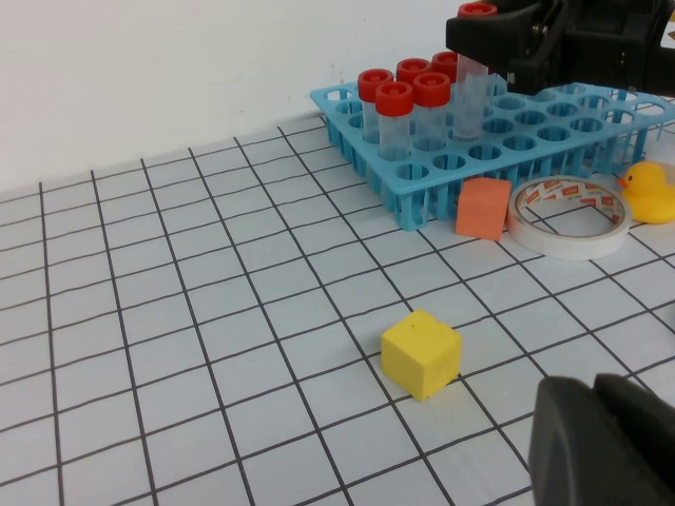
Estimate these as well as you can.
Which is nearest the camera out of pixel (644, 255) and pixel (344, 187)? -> pixel (644, 255)
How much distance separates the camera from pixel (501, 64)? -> 423mm
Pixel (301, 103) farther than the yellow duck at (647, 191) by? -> 186mm
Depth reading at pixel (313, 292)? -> 474mm
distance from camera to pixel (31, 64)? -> 562mm
